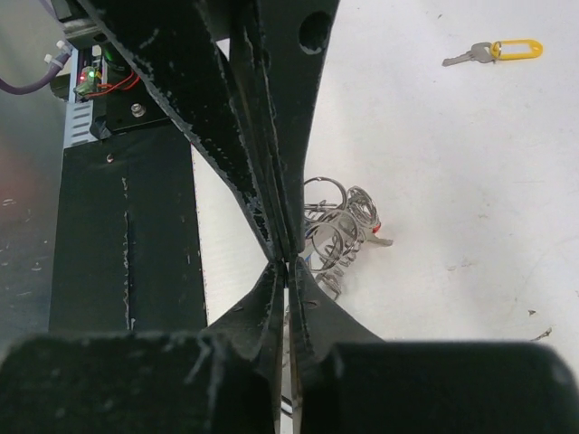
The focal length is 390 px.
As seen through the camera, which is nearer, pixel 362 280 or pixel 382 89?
pixel 362 280

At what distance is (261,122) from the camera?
0.327 ft

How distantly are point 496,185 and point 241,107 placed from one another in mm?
285

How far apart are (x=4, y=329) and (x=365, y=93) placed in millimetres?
370

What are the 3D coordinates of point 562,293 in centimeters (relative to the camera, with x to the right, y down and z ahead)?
(19.6, 5.5, 27.6)

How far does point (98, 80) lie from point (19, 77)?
4.01 inches

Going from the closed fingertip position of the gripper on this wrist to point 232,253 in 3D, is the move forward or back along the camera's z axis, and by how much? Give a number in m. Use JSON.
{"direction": "forward", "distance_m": 0.165}

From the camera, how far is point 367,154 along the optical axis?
1.123 feet

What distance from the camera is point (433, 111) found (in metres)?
0.355

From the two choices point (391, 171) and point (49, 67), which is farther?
point (49, 67)

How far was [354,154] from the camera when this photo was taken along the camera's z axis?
344 millimetres

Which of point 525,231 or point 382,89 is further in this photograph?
point 382,89

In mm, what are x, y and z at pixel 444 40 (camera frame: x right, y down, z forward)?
(156, -177, 390)

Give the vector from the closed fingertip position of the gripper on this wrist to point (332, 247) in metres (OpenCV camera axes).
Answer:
(0.034, 0.004, 0.152)

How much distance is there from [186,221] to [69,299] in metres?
0.112

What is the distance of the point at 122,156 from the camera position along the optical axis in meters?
0.367

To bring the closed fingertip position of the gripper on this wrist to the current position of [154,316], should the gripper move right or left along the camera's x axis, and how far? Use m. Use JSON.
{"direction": "left", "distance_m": 0.103}

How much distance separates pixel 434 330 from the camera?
0.901 ft

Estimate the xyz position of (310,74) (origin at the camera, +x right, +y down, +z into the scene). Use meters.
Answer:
(0.005, -0.034, 0.094)

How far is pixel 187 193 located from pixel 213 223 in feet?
0.131

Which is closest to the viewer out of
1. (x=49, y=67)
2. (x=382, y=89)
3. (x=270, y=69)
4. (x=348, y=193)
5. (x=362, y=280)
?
(x=270, y=69)

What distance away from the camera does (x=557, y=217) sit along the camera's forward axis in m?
0.301

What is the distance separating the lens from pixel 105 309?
306mm

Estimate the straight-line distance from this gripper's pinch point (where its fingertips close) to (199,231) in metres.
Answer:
0.192

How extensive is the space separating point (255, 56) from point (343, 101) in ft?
0.975

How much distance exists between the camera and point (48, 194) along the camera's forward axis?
358mm

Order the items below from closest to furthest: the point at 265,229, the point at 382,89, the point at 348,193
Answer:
the point at 265,229
the point at 348,193
the point at 382,89
